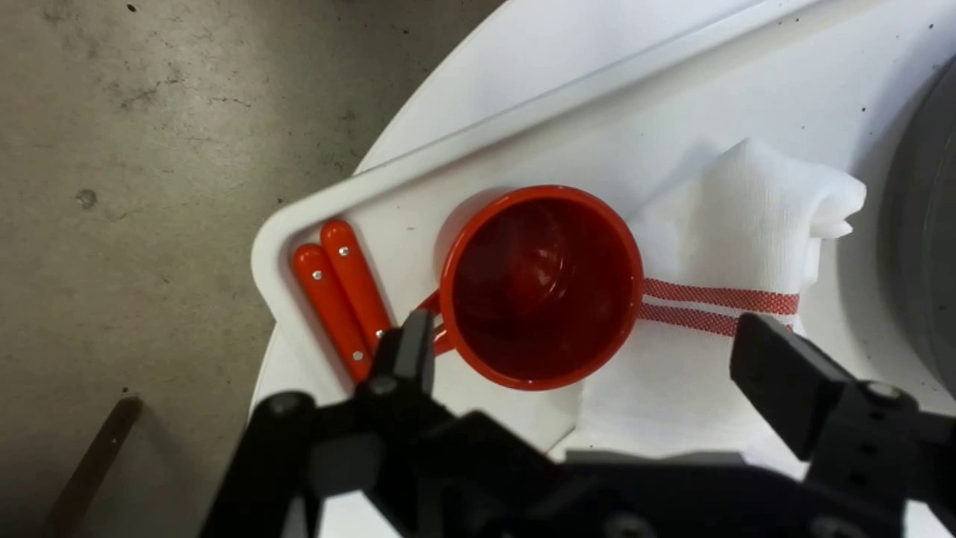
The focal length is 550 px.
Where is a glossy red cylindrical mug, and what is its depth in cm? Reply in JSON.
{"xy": [535, 300], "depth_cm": 30.2}
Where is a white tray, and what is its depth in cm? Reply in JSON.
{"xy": [774, 77], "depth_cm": 30.6}
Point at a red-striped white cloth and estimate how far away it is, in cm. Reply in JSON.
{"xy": [732, 230], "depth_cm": 26.3}
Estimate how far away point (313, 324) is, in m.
0.288
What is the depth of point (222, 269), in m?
1.049
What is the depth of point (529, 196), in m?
0.218
